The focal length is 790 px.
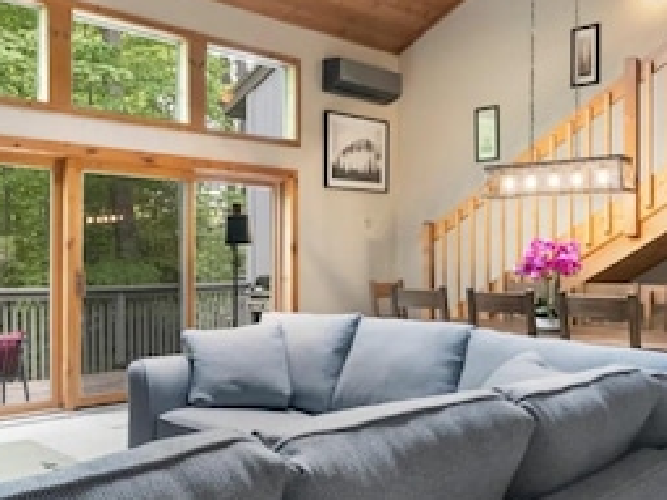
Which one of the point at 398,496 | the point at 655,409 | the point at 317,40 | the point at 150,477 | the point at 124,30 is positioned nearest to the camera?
the point at 150,477

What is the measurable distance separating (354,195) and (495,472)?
232 inches

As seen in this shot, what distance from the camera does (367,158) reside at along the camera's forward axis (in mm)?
7343

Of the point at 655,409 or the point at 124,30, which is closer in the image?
the point at 655,409

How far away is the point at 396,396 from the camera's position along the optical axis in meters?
3.28

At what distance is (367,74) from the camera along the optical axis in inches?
280

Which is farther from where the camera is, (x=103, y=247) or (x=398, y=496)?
(x=103, y=247)

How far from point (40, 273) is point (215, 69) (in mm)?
2198

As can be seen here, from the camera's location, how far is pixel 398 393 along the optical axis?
10.8 ft

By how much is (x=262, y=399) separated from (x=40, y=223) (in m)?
2.42

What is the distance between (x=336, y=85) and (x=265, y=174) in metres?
1.10

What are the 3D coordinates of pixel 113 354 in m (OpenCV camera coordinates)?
(-1.59, 0.75, 5.47)

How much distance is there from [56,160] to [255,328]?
218cm

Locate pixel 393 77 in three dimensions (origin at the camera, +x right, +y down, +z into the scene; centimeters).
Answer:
(51, -160, 747)

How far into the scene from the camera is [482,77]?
723cm

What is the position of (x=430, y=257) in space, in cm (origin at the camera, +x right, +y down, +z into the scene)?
(78, 7, 691)

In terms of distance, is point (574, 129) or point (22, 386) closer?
point (22, 386)

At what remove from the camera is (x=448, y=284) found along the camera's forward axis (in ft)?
22.6

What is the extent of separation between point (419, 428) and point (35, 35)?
4.48 meters

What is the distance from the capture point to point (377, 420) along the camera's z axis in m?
1.28

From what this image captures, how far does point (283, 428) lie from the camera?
3.92 feet

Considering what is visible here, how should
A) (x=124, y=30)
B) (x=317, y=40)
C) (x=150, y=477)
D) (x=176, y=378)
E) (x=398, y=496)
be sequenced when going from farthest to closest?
1. (x=317, y=40)
2. (x=124, y=30)
3. (x=176, y=378)
4. (x=398, y=496)
5. (x=150, y=477)

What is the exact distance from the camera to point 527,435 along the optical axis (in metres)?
1.46
